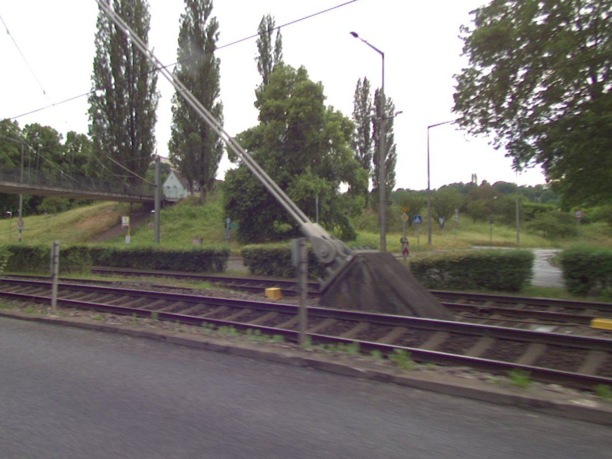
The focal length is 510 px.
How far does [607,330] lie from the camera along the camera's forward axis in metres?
9.33

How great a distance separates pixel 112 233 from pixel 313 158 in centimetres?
2350

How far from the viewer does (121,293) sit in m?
12.6

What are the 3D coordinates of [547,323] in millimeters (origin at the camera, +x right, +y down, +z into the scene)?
(4419, 1704, 10298)

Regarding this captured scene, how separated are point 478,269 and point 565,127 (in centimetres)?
1104

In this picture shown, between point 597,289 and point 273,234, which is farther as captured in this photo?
point 273,234

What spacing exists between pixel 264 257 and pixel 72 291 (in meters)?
7.21

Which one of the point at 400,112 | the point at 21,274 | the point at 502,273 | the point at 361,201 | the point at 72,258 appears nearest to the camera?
the point at 502,273

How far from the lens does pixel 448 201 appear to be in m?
75.6

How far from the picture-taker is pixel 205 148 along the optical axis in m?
53.3

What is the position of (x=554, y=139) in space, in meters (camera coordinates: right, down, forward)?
(10.84, -3.89, 24.35)

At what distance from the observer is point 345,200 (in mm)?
42678

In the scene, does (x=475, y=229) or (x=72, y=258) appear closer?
(x=72, y=258)

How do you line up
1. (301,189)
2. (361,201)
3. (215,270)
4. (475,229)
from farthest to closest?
(475,229)
(361,201)
(301,189)
(215,270)

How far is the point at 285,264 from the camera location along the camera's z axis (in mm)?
18289

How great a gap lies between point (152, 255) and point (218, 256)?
3935 mm

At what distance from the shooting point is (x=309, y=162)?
4162 centimetres

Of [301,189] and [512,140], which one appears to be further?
[301,189]

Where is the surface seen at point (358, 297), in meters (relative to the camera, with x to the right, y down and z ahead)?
(0.98, 1.28, 10.06)

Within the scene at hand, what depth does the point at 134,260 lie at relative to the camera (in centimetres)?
2297

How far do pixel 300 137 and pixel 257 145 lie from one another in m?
4.34

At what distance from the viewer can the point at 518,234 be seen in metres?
67.4

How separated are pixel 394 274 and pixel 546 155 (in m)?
17.6
